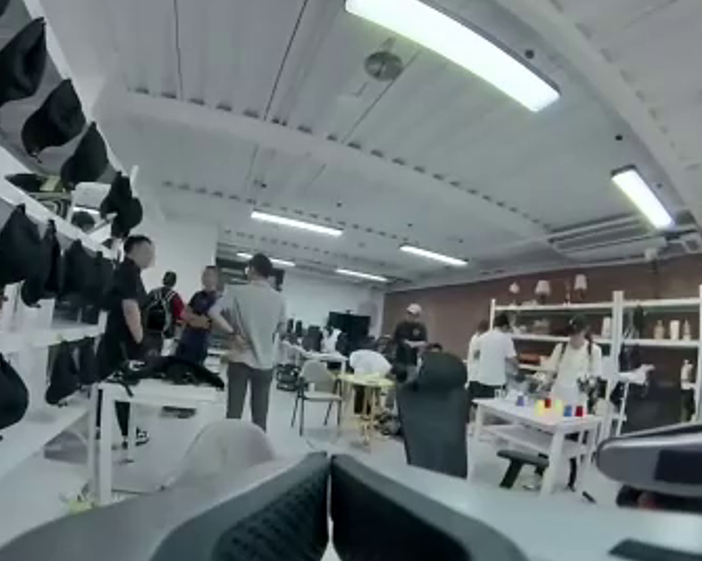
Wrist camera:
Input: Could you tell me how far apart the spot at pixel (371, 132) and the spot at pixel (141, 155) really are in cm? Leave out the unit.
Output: 270
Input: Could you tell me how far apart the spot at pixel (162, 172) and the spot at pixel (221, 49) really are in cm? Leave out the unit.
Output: 252
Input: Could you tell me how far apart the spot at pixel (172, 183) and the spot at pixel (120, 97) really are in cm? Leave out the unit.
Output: 206
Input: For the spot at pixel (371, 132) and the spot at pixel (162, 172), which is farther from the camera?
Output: spot at pixel (162, 172)
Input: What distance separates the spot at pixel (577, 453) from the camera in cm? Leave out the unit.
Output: 181
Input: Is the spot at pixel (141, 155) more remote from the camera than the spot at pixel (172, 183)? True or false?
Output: False
